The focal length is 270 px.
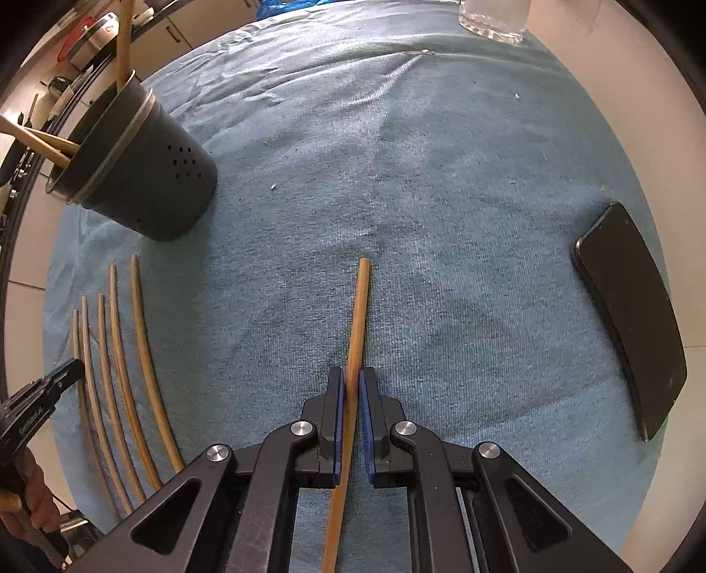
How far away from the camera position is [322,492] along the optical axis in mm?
121

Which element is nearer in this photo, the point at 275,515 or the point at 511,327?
the point at 275,515

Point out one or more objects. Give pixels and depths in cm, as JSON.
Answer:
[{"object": "single chopstick", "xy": [360, 309], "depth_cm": 13.0}]

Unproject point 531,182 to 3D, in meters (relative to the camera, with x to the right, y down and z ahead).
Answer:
(0.113, -0.075, 0.126)

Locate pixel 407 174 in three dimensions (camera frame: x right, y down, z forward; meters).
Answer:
(0.033, -0.073, 0.138)

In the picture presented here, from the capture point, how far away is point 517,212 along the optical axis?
0.126m

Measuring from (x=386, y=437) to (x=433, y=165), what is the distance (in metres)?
0.141

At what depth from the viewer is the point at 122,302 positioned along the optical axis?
16.0cm

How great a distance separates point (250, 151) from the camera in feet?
0.518

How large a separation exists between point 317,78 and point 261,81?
0.056 metres

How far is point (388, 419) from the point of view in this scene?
0.086 m

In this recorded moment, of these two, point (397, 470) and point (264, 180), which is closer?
point (397, 470)

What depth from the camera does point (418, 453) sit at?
6.7 cm

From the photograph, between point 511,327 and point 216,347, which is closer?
point 511,327

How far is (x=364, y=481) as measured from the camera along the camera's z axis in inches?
4.68

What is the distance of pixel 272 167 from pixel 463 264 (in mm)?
128

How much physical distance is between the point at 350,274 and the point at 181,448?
0.158 meters

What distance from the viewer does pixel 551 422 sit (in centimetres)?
10.7
